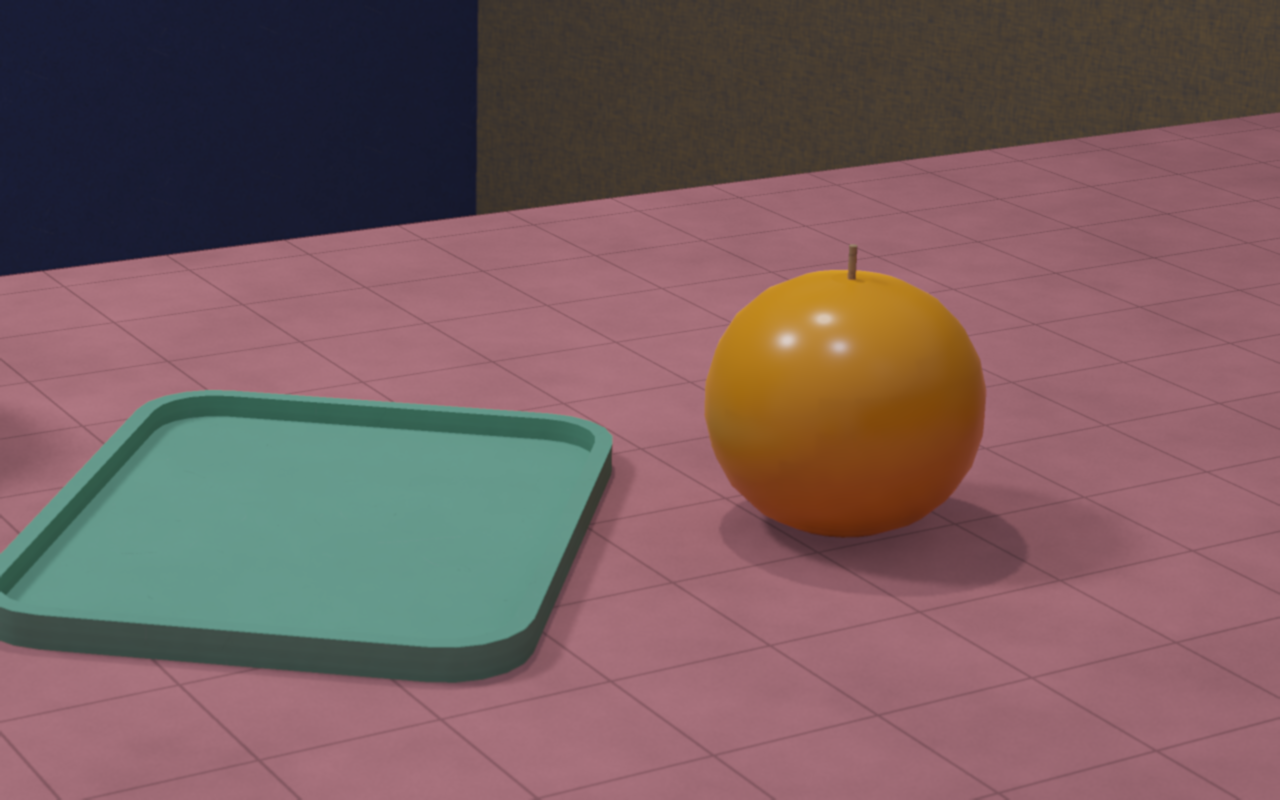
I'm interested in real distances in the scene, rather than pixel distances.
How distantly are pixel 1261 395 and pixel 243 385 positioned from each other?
13.83 inches

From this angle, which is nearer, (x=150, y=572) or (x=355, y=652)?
(x=355, y=652)

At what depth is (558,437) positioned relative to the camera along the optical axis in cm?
93.5

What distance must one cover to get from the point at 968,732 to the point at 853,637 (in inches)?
2.53

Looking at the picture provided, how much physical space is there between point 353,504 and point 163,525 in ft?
0.190

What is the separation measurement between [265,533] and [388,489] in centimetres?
5.1

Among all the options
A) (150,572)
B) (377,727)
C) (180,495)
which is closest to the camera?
(377,727)

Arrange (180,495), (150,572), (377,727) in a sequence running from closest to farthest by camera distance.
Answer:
(377,727) < (150,572) < (180,495)

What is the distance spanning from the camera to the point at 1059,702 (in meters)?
0.763

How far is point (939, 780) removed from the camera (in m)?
0.717

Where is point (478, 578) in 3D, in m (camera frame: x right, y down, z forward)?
(-0.046, 0.051, 0.825)

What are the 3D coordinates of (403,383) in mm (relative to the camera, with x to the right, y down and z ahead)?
(-81, -6, 996)

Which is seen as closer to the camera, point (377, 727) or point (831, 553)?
point (377, 727)

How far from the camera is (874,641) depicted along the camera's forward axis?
79.8 cm

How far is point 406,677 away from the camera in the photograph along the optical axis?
2.508ft

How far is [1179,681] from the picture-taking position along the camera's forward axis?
0.778m

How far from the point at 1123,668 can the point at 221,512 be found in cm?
27.2

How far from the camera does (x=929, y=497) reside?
848mm

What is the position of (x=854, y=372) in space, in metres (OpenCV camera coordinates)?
(0.061, -0.008, 0.828)

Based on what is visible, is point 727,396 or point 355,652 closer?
point 355,652

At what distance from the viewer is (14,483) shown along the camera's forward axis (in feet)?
2.936

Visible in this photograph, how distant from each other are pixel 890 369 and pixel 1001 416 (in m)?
0.160

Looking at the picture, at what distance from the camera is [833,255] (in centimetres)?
116.2
